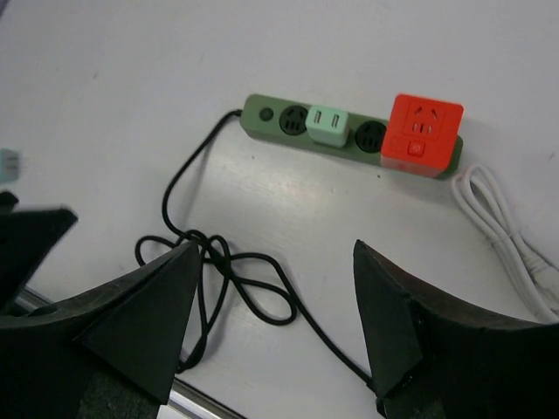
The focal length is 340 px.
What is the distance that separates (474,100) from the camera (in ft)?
1.274

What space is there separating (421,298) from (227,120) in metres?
0.399

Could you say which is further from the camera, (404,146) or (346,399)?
(346,399)

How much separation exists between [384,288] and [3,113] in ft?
2.128

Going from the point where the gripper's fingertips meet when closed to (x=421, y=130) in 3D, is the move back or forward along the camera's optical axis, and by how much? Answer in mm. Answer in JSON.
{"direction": "forward", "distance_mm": 157}

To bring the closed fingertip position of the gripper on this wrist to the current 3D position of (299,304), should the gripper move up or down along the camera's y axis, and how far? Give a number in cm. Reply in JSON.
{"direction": "down", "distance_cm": 9.0}

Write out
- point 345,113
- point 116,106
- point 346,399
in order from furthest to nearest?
point 116,106 → point 346,399 → point 345,113

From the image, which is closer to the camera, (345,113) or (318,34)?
(345,113)

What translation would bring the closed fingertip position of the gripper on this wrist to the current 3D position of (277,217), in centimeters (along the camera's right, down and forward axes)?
(-0.6, -0.6, 26.4)

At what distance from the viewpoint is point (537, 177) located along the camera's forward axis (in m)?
0.364

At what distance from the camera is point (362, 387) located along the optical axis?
368mm

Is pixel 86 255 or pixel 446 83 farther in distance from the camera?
pixel 86 255

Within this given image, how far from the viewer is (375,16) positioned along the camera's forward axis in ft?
1.397

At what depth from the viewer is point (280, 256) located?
1.331ft

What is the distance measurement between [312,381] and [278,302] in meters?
0.094

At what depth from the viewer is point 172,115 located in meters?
0.463

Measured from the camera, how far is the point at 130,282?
98mm

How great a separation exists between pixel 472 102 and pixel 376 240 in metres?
0.193

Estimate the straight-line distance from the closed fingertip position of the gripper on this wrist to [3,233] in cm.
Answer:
17.2

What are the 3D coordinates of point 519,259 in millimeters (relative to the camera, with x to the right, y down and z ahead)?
(227, 51, 331)

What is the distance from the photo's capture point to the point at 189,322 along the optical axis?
416mm

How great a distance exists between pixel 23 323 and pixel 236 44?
1.523 feet

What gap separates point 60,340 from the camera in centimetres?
6.1

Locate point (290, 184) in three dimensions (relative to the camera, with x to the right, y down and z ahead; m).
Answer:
(0.005, -0.028, 0.416)

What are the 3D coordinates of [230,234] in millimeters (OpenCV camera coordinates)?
(-69, 33, 422)

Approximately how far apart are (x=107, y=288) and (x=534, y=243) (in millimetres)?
385

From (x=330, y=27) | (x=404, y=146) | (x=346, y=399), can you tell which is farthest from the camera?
(x=330, y=27)
